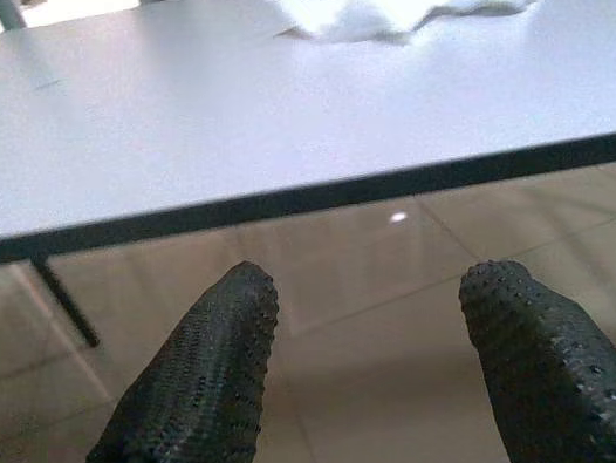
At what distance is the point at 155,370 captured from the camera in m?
0.068

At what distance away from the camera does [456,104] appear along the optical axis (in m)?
0.255

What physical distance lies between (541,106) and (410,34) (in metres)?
0.161

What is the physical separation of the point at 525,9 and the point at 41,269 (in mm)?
935

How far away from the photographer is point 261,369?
0.088 meters

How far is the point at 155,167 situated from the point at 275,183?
78mm

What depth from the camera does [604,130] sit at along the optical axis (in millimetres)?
204

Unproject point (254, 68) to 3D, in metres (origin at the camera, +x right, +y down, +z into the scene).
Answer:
(-0.040, -0.123, 0.367)

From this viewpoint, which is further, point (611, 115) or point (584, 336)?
point (611, 115)

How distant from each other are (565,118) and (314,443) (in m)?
0.740

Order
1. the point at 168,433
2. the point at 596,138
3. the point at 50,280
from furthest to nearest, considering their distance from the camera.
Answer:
the point at 50,280
the point at 596,138
the point at 168,433

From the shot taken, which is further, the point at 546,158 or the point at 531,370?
the point at 546,158

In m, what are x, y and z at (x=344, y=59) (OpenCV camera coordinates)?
(0.026, -0.123, 0.345)

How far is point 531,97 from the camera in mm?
245

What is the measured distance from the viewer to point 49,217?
0.771 ft

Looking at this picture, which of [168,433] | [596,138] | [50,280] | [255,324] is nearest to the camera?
[168,433]

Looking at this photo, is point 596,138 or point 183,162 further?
point 183,162

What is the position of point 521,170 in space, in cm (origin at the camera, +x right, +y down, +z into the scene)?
(9.6, -2.7, 21.0)

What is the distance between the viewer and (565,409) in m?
0.062

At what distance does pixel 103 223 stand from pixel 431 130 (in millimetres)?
163

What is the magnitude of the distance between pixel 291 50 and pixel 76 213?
0.732ft

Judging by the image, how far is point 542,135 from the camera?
21.2 cm

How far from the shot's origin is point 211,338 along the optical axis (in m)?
0.071
